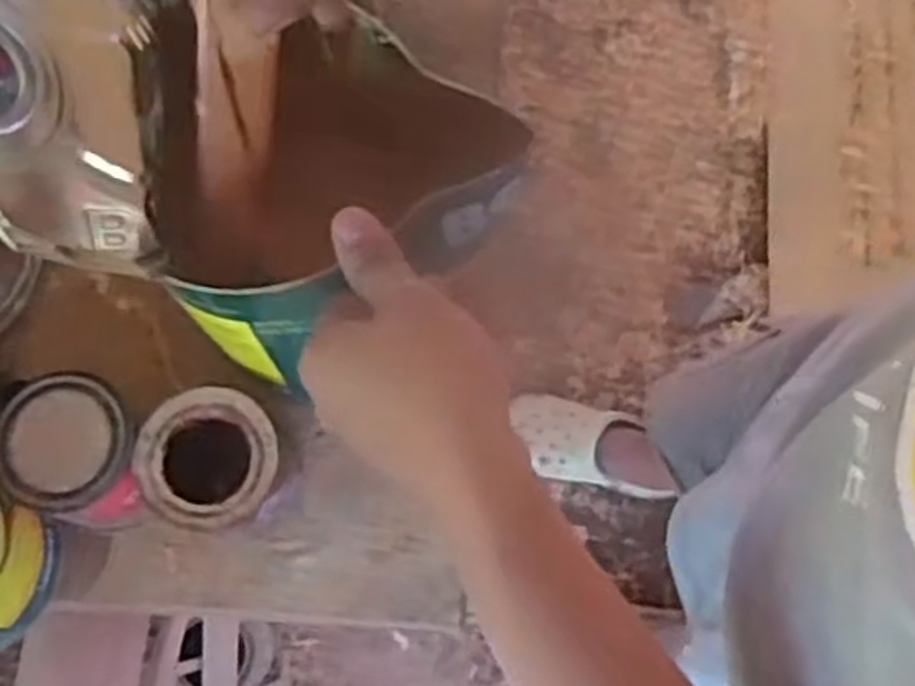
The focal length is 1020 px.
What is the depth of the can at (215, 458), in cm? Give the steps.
Opposite edges: (132, 463), (282, 463)
Real span ≈ 8.3 cm
Span in pixels = 282 - 132 = 150 px
Depth = focal length · real span / span in pixels = 1020 · 8.3 / 150 = 56.4 cm
